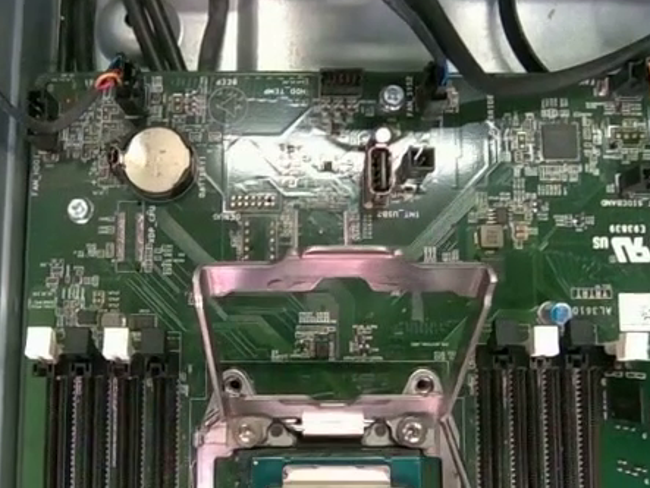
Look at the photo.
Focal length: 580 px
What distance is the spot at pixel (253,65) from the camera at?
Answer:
The spot at pixel (253,65) sits about 0.200 metres away.
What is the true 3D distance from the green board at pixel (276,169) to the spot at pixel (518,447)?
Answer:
About 0.108 metres apart.
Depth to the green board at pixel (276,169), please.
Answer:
The depth is 0.179 metres.
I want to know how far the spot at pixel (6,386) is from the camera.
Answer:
The depth is 0.158 metres.
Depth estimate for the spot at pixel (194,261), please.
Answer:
0.173 metres from the camera.
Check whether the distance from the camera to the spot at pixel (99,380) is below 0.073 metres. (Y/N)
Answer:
N.
